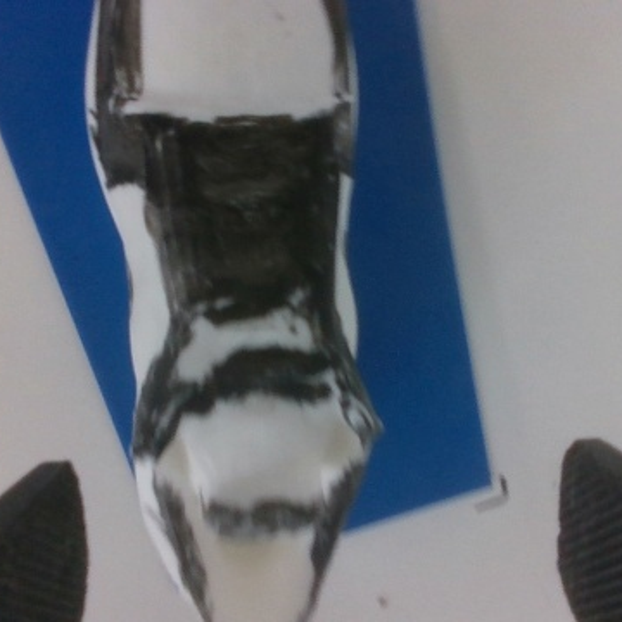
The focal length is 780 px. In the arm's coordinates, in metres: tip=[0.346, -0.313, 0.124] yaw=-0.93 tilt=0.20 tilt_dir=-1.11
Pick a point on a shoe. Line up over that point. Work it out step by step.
Shoe: pixel (241, 329)
Where the gripper would land: (308, 425)
Offset right in the image ~ -0.008 m
Offset up in the image ~ 0.014 m
Image right, in the arm's axes = (cos(yaw), sin(yaw)) = (cos(-0.93), sin(-0.93)) = (0.598, -0.802)
Image up, in the arm's axes = (-sin(yaw), cos(yaw)) = (0.802, 0.598)
Move = offset right * image right + offset up * image up = -0.008 * (0.598, -0.802) + 0.014 * (0.802, 0.598) = (0.006, 0.015) m
Target = tip + move = (0.346, -0.313) + (0.006, 0.015) = (0.352, -0.298) m
Distance to move = sqrt(0.006**2 + 0.015**2) = 0.016 m
Lined up already (within 0.02 m)? 0.016 < 0.02, so yes
